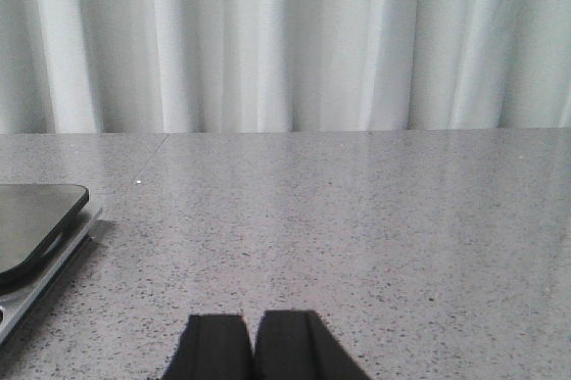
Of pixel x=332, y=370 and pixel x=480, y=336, pixel x=332, y=370 is higher.
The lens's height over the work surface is 6.8 inches.
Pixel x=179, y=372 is 4.5 inches above the work surface.
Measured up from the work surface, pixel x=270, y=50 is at 4.2 inches.
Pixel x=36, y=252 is 1.2 inches above the work surface.
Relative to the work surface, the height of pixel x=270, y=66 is 3.5 inches.
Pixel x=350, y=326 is 0.0 inches above the work surface.
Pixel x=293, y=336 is 4.4 inches above the work surface.
